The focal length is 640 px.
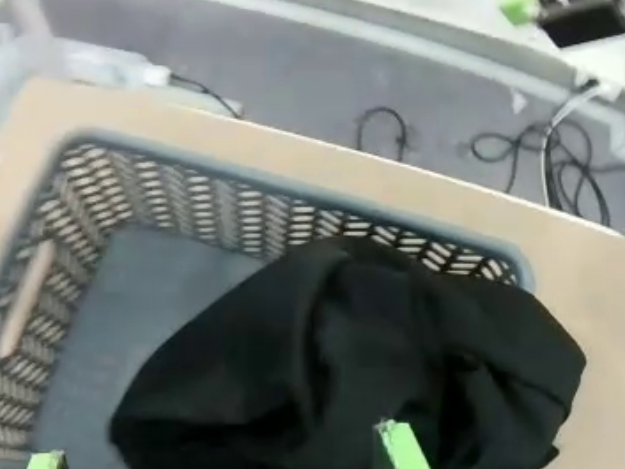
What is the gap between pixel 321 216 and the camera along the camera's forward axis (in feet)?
1.284

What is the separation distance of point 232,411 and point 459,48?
5.155 ft

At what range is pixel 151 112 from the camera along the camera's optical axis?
0.542 meters

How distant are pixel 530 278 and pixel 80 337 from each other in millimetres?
320

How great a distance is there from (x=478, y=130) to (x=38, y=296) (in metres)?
1.399

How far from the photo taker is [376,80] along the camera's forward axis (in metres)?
1.653

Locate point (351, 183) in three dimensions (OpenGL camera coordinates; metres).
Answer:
(0.032, 0.042, -0.527)

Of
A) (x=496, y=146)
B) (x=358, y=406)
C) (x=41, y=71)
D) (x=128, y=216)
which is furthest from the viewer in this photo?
(x=496, y=146)

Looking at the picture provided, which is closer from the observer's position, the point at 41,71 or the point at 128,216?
the point at 128,216

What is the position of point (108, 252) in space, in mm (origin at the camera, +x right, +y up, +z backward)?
(-158, -13, -483)

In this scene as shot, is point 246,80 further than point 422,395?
Yes

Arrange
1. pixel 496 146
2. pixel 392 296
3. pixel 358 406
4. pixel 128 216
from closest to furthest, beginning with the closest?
pixel 358 406 < pixel 392 296 < pixel 128 216 < pixel 496 146

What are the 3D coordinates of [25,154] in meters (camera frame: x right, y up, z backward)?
(-0.249, 0.073, -0.519)

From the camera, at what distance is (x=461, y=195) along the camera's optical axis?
529 mm

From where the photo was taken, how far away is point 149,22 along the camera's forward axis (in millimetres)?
1698

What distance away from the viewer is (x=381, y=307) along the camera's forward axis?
0.992 feet

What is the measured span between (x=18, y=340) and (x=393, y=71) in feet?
4.735

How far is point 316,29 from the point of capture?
1.709 m

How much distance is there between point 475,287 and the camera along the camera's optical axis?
36.1 cm

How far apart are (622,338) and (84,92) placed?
0.516 metres

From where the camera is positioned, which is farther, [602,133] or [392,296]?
[602,133]

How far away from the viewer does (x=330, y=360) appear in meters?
0.275

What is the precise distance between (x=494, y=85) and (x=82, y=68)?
1.089 m
